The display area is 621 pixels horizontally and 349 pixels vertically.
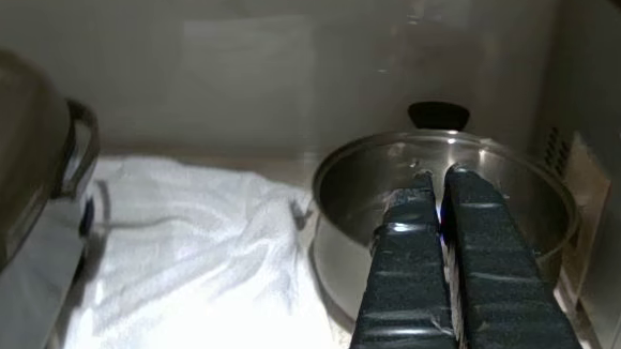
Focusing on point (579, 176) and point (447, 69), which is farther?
point (447, 69)

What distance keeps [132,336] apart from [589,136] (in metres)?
0.459

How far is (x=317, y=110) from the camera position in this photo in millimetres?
827

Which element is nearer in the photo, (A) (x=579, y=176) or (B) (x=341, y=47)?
(A) (x=579, y=176)

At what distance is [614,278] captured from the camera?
1.871 feet

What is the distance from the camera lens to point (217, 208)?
2.531 ft

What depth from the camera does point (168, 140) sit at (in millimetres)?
852

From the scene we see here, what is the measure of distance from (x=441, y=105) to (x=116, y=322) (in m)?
0.421

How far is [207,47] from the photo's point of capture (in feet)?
2.594

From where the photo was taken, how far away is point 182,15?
30.43 inches

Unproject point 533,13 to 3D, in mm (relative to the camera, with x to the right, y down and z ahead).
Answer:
(249, -179, 758)

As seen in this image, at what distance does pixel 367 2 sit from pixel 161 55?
0.235m

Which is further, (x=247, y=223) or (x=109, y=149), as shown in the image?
(x=109, y=149)

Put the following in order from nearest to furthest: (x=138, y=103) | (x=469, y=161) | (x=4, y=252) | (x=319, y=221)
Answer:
(x=4, y=252)
(x=319, y=221)
(x=469, y=161)
(x=138, y=103)

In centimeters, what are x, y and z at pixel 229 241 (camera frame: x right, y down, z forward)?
(-8.3, 7.1, 73.3)

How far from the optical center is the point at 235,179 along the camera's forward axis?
2.663ft

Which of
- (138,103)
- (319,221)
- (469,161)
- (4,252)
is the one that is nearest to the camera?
(4,252)

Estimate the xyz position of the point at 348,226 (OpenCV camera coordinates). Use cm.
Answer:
(3.9, 5.3, 69.5)

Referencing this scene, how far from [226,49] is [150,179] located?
16.6cm

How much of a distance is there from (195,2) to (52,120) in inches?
9.57

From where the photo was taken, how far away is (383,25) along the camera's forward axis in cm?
77.1

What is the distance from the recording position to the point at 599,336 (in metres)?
0.587

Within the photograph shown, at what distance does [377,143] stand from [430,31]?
0.148 meters
